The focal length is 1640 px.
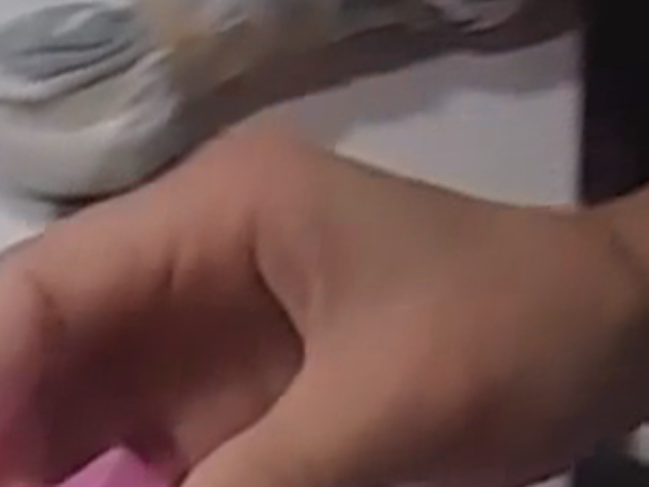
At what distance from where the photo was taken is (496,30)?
40.5cm

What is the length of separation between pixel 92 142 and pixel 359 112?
0.07m

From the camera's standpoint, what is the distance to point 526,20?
0.41 meters

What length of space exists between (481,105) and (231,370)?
0.494ft

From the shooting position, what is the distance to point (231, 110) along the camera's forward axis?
387mm

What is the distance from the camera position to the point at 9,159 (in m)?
0.35

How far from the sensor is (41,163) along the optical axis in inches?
13.78

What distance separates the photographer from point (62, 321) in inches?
9.43

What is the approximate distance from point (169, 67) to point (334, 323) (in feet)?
0.43

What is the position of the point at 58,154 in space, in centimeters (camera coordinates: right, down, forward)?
(-5.7, -1.9, 35.1)

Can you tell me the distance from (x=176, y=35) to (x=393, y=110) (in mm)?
62

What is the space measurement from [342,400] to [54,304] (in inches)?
1.74

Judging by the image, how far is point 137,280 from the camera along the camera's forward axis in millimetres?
244

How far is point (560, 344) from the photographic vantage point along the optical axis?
252 millimetres

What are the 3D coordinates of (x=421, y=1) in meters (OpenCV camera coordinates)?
(0.022, -0.056, 0.383)

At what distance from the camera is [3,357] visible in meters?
0.23

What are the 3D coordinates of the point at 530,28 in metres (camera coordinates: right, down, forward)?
(0.050, -0.053, 0.411)
